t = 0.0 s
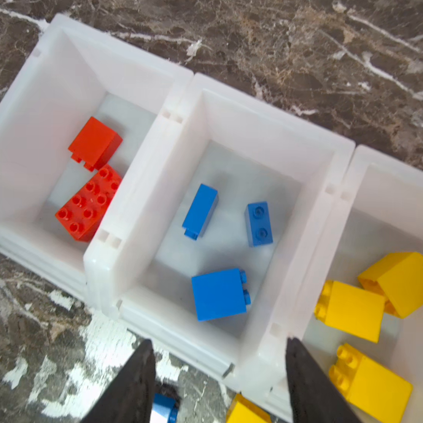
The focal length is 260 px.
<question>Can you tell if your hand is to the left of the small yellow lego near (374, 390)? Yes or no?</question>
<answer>yes</answer>
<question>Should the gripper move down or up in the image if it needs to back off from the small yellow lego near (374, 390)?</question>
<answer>up</answer>
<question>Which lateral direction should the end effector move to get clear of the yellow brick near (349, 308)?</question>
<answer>left</answer>
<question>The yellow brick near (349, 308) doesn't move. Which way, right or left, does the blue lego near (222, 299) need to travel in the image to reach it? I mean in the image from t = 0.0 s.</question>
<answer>right</answer>
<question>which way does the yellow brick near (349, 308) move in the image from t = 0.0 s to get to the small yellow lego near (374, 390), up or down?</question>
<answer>down</answer>
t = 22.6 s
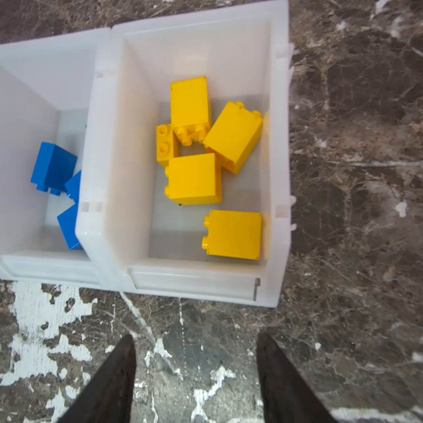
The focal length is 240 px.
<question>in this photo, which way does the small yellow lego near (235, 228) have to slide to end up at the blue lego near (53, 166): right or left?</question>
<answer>left</answer>
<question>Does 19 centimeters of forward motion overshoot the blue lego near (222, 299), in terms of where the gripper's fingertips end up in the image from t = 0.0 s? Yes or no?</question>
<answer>yes</answer>
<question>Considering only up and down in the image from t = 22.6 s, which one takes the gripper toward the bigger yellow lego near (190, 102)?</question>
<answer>up</answer>
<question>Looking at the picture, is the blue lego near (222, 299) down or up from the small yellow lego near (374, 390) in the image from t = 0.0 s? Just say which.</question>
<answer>up</answer>
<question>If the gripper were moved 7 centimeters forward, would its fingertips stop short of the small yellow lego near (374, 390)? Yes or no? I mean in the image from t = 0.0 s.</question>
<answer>no</answer>
